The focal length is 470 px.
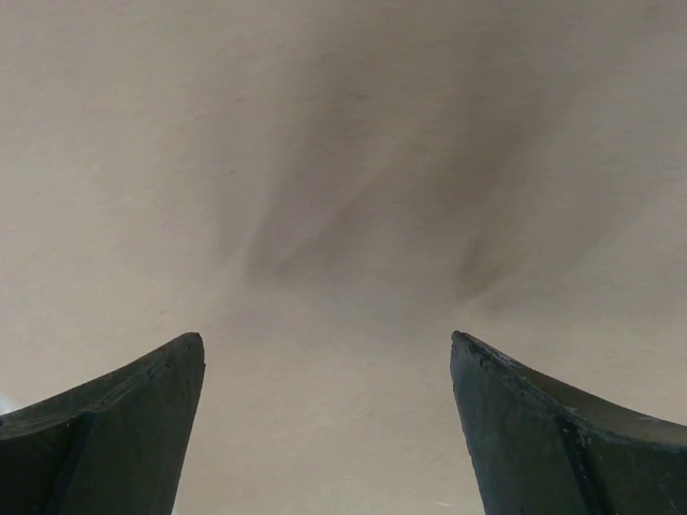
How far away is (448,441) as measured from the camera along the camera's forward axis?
0.651 ft

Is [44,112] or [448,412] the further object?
[448,412]

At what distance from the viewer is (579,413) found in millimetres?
81

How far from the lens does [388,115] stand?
0.14 m

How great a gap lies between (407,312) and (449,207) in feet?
0.14

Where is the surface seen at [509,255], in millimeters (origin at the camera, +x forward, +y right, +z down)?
(154, 54, 0)

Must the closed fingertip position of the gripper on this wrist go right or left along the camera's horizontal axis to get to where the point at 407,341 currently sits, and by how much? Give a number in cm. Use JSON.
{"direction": "right", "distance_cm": 3.0}

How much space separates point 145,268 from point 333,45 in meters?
0.11

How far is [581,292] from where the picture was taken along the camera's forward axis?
15.7 cm

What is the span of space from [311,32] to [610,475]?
0.400 feet

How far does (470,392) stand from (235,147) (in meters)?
0.10

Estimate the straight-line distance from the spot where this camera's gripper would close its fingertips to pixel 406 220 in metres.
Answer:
0.05

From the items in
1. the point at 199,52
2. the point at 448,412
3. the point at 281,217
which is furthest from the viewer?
the point at 448,412

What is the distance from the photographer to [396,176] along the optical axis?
0.15 meters

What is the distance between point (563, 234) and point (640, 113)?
0.130 feet

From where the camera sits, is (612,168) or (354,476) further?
(354,476)

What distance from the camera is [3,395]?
0.730 feet

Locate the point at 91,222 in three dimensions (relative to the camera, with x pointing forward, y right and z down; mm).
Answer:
(167, -92, -13)

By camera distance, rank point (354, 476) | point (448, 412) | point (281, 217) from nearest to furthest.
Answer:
point (281, 217) < point (448, 412) < point (354, 476)

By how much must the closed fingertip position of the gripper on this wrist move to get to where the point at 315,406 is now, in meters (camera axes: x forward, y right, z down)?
(0.050, -0.007, 0.035)

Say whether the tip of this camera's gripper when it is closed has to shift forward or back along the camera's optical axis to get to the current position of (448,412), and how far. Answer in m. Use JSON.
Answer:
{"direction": "forward", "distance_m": 0.042}

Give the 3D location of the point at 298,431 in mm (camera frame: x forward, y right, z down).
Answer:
(207, -20, 78)

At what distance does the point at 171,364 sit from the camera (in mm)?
116

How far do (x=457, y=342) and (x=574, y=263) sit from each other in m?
0.05

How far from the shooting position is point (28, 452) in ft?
0.20

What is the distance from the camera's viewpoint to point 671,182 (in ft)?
0.45
